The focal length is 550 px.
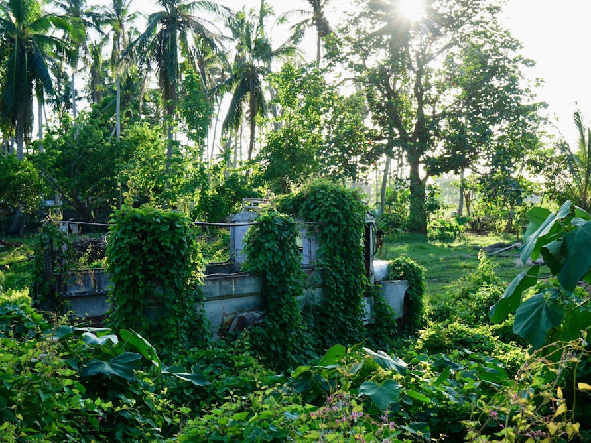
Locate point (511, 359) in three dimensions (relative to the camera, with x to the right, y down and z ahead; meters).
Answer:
(2.84, 1.81, 7.13)

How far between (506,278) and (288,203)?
8467mm

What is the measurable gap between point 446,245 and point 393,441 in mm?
21915

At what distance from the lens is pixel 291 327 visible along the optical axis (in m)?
8.34

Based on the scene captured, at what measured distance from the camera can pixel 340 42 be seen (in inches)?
1025

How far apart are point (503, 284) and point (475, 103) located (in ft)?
44.2

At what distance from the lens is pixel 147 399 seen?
11.3 feet

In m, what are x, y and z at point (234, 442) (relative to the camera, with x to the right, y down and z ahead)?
(-0.32, 1.15, 2.85)

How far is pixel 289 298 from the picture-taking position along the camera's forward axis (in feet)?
27.4

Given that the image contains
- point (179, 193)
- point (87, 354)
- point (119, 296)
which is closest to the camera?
point (87, 354)

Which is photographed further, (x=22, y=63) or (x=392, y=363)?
(x=22, y=63)

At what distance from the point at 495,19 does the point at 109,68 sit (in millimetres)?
31304

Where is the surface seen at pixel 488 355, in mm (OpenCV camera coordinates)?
(3073, 2127, 8627)

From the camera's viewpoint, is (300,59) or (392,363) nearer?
(392,363)

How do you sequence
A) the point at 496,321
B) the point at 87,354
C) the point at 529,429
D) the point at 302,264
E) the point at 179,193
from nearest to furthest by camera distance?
the point at 529,429, the point at 496,321, the point at 87,354, the point at 302,264, the point at 179,193

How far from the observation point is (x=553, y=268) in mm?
2392

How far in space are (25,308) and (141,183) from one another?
60.5ft

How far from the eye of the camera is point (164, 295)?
6.91 meters

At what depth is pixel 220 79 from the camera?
142 ft

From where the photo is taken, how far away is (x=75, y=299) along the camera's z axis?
23.3 feet

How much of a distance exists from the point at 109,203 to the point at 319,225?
1750cm

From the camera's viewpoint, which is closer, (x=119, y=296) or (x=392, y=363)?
(x=392, y=363)

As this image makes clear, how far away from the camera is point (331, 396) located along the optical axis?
2.71 m
